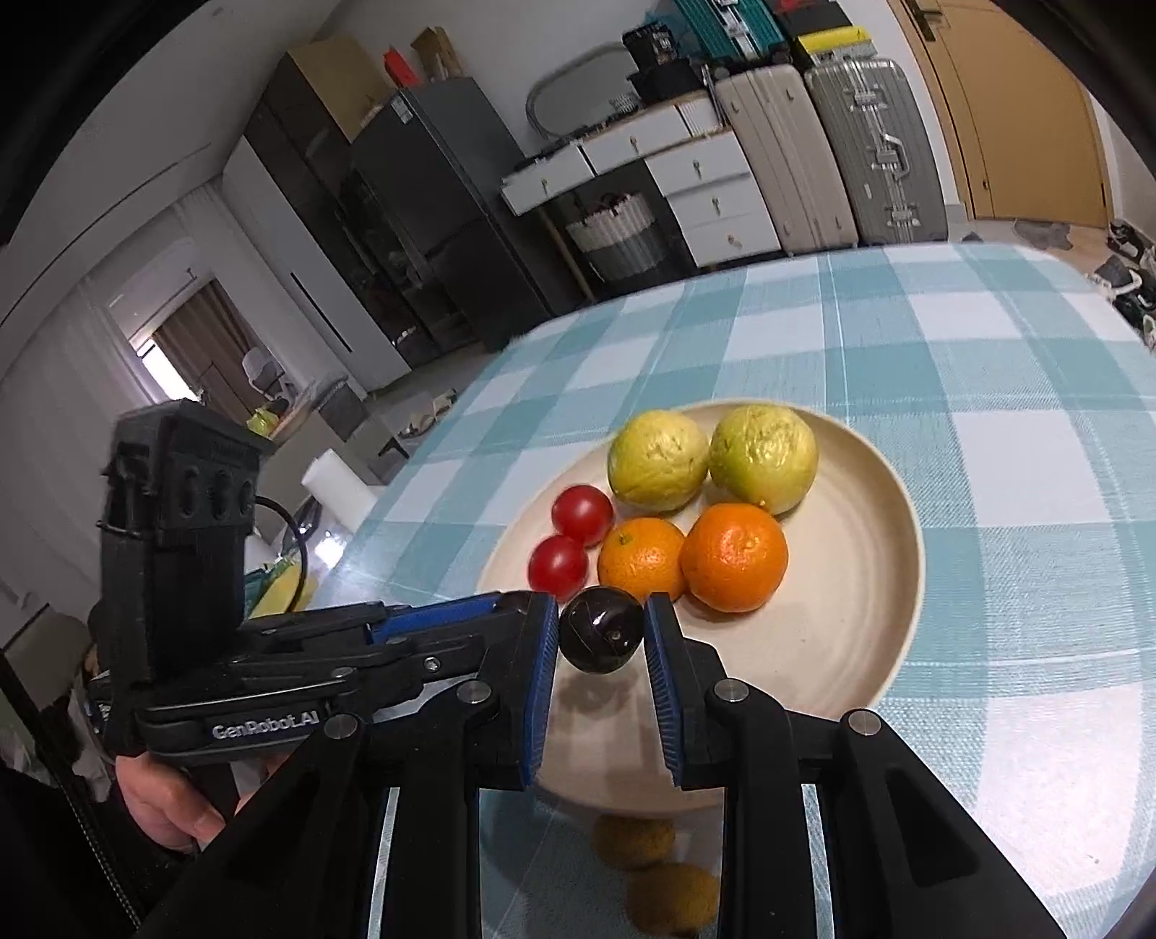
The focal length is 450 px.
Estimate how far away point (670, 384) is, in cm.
31.6
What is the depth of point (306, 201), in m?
1.75
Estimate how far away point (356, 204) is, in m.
1.76
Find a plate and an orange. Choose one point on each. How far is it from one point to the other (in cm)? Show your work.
Plate: pixel (829, 643), depth ≈ 13.8 cm
Orange: pixel (736, 546), depth ≈ 14.8 cm
Gap in the image plane ≈ 5.0 cm
Depth gap = 14.8 − 13.8 = 1.0 cm
Straight-line distance = √(gap in the image plane² + depth gap²) = √(5.0² + 1.0²) = 5.1 cm
